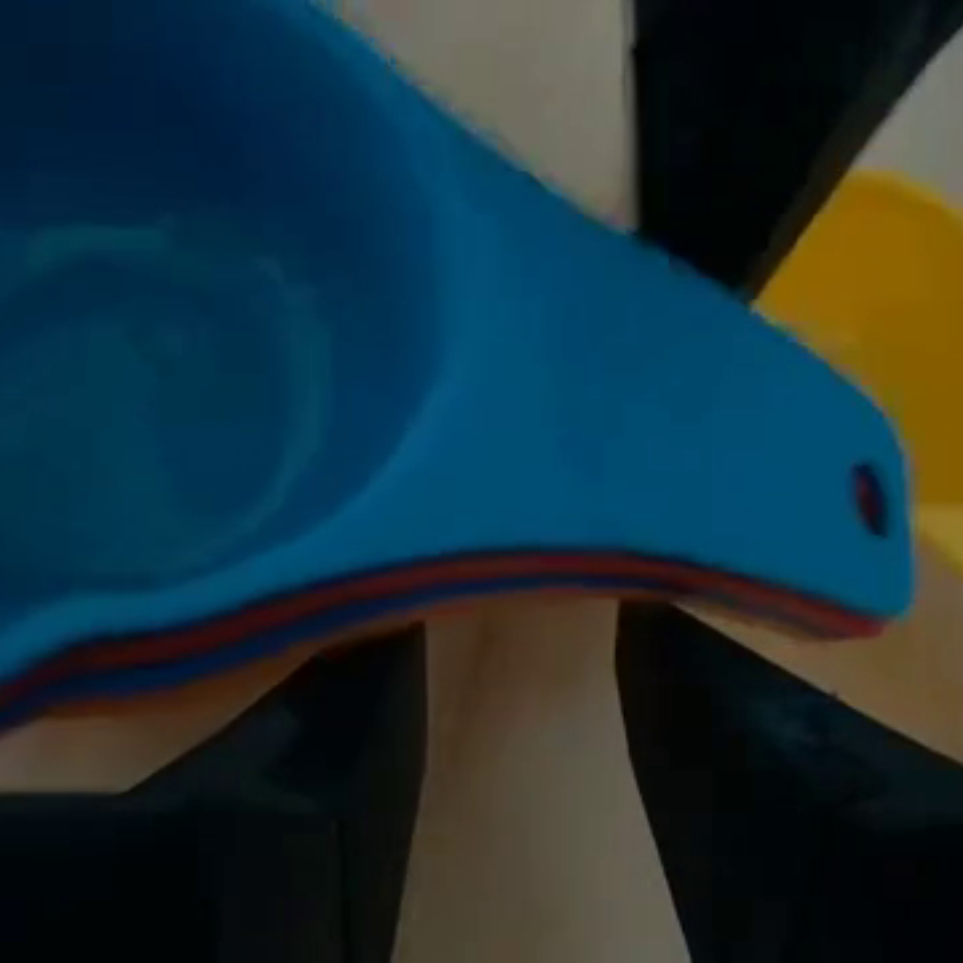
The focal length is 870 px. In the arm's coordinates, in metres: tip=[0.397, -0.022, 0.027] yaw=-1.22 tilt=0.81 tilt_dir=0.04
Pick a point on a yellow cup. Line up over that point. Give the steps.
Yellow cup: at (897, 290)
Going straight down, the gripper lands at: (540, 641)
Gap right in the picture ~ 0.081 m
Gap up in the picture ~ 0.076 m
Picture right, in the arm's axes = (cos(yaw), sin(yaw)) = (cos(-1.22), sin(-1.22)) = (0.344, -0.939)
Picture up, in the arm's axes = (-sin(yaw), cos(yaw)) = (0.939, 0.344)
Move = gap right * picture right + gap up * picture up = 0.081 * (0.344, -0.939) + 0.076 * (0.939, 0.344) = (0.099, -0.050) m
Target = tip + move = (0.397, -0.022) + (0.099, -0.050) = (0.496, -0.072) m
Distance to move = sqrt(0.099**2 + (-0.050)**2) = 0.111 m
Lined up already (within 0.02 m)? 0.111 >= 0.02, so no
